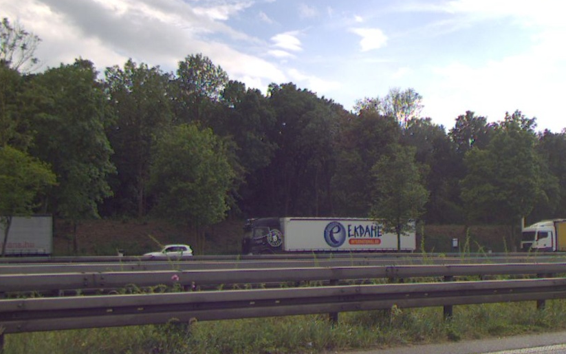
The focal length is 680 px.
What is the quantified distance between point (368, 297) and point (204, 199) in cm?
3322

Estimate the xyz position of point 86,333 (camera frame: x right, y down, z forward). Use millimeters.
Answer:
(-2168, 1658, 7387)

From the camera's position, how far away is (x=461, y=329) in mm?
8805

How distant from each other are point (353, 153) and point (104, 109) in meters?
24.4

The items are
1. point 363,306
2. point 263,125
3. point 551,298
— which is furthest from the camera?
point 263,125

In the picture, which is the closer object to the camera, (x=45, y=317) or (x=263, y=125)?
(x=45, y=317)

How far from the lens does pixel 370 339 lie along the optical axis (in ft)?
26.5

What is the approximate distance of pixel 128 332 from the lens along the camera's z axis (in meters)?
7.36

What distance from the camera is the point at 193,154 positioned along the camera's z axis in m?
40.4

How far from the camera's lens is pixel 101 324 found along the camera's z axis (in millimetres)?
7507

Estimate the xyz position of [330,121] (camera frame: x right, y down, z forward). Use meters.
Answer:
(5.19, -5.83, 74.90)

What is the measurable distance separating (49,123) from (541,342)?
57.7 m

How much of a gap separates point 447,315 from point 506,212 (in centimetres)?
4568

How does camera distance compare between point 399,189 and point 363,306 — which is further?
point 399,189

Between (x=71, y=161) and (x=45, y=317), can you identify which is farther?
(x=71, y=161)

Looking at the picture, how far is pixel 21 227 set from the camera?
50.5 metres

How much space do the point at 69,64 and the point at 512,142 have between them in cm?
4360

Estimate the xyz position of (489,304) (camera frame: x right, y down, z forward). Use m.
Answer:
(3.07, 1.81, 9.99)

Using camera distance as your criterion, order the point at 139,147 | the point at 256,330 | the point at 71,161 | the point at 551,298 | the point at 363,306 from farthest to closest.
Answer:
the point at 139,147, the point at 71,161, the point at 551,298, the point at 363,306, the point at 256,330

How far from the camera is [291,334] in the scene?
7673 mm

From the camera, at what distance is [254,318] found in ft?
29.4

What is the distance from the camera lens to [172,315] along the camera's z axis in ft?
23.5

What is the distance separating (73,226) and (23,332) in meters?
58.8
